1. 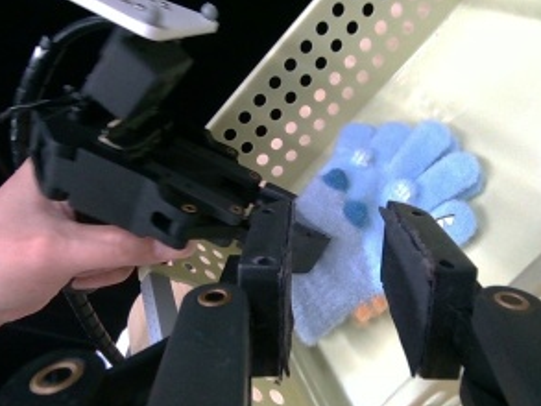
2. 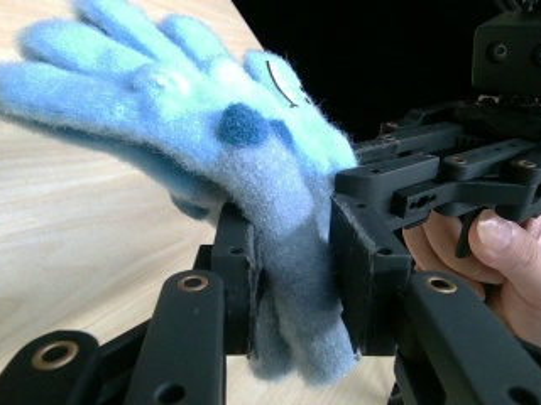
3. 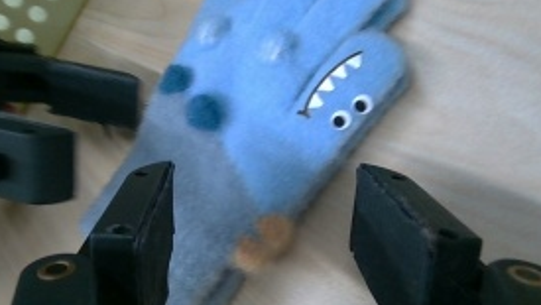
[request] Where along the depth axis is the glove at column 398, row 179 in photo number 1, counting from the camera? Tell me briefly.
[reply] Roughly 212 mm from the viewpoint.
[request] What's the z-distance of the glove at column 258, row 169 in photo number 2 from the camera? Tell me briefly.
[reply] The depth is 95 mm.
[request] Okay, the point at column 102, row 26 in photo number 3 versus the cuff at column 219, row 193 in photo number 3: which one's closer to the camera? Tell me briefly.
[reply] The cuff at column 219, row 193 in photo number 3 is closest.
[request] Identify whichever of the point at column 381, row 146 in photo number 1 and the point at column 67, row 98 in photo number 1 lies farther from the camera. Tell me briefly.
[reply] The point at column 381, row 146 in photo number 1, I'd say.
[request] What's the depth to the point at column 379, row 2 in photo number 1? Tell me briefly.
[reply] 253 mm from the camera.
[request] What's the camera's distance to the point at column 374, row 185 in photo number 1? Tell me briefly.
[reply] About 216 mm.
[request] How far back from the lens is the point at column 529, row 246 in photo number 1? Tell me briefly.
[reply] The camera is 175 mm from the point at column 529, row 246 in photo number 1.
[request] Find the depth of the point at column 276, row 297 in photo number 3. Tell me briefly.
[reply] The camera is 134 mm from the point at column 276, row 297 in photo number 3.
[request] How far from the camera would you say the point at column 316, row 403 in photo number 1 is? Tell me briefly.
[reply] Somewhere near 209 mm.
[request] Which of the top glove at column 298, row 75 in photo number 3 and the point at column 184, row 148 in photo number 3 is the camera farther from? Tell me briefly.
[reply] The more distant is the point at column 184, row 148 in photo number 3.
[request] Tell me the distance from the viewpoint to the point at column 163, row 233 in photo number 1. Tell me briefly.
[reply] The point at column 163, row 233 in photo number 1 sits about 169 mm away.
